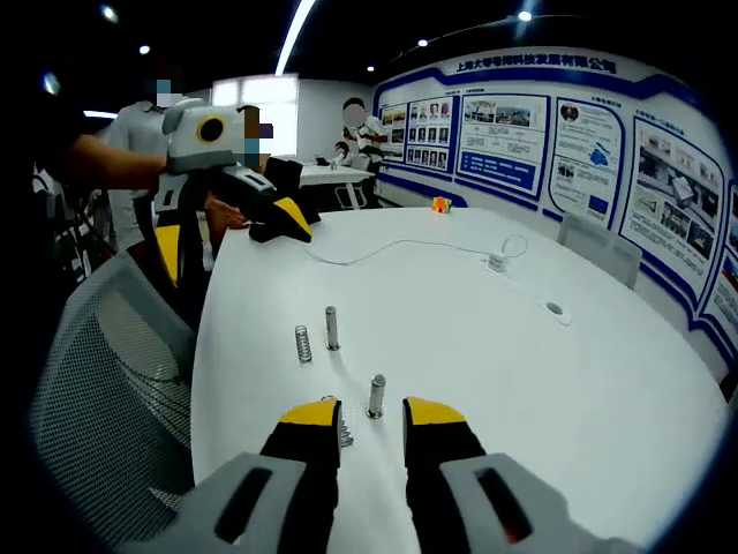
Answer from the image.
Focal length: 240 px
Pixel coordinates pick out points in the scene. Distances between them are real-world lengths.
What's the spatial distance between the point at (461, 156) and the point at (203, 128)?
2.99 m.
Tell me how far into the scene the point at (203, 128) sits, measured from the camera.
0.14 m.
Find which of the point at (517, 409) and the point at (461, 156) lies farther from the camera.
The point at (461, 156).
